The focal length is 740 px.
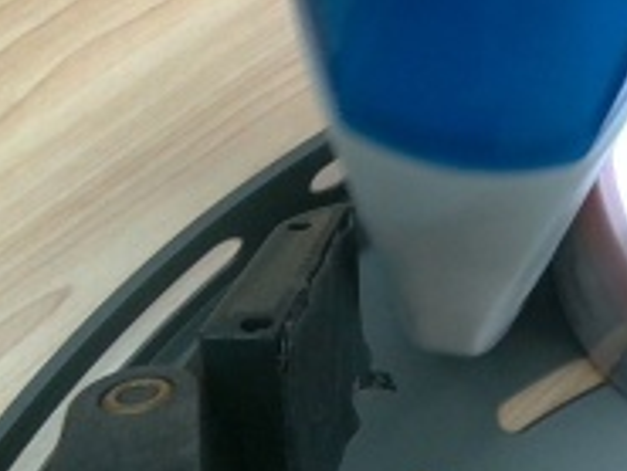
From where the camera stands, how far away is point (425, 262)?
68 millimetres

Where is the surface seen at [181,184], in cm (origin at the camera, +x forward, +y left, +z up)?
(20.5, 3.3, 1.3)

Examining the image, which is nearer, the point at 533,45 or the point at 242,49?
the point at 533,45

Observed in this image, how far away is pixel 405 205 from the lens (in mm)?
55

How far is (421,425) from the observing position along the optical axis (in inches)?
6.86

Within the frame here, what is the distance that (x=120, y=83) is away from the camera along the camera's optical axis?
0.216m

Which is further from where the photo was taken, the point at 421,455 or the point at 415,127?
the point at 421,455

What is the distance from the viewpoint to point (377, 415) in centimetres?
17.7

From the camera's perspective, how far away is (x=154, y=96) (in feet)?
0.700

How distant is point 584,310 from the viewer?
0.144 m

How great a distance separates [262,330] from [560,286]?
10.5cm

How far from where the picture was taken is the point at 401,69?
0.049m

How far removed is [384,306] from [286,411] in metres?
0.110

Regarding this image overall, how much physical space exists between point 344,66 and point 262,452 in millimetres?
43

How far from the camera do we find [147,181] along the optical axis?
207 mm

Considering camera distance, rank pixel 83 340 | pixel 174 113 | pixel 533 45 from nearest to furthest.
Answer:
pixel 533 45, pixel 83 340, pixel 174 113

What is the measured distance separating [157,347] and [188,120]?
63 millimetres

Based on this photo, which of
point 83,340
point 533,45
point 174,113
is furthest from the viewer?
point 174,113

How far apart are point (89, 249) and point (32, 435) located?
0.057 meters

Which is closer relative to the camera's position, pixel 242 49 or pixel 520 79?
pixel 520 79

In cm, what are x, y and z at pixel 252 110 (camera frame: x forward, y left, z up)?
(20.7, 1.5, 3.4)

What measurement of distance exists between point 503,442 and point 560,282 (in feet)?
0.134

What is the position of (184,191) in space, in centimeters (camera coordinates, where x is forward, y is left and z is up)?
(20.4, 3.2, 1.1)
